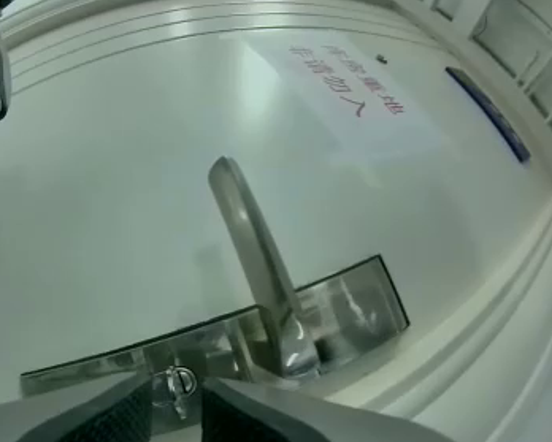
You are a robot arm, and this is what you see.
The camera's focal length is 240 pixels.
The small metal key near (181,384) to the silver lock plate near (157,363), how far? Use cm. Straight line: 2.4cm.
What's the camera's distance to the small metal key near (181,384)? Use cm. Estimated at 13.5cm.
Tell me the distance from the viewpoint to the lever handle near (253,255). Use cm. The depth is 13.3cm.
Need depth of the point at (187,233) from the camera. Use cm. It's roughly 19.7cm from the lens.
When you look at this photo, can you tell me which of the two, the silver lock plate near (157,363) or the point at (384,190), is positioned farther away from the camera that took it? The more distant is the point at (384,190).
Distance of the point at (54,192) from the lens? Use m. Approximately 0.176m.
